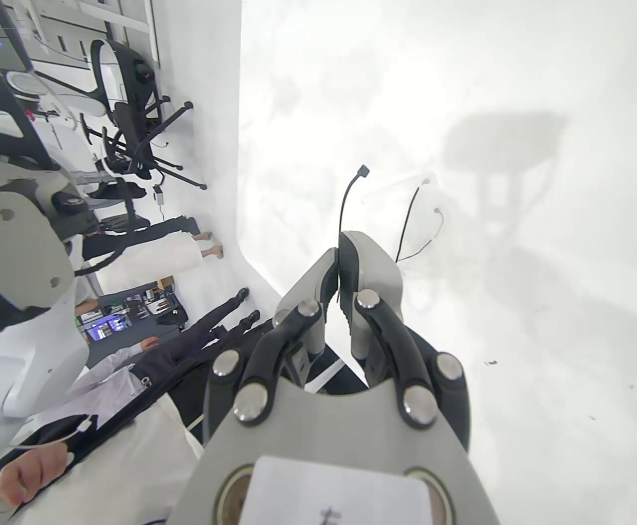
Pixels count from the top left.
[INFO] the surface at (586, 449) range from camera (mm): 194
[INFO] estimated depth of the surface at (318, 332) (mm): 82
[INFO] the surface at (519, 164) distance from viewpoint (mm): 166
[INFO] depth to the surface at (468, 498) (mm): 46
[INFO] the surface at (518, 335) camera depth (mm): 202
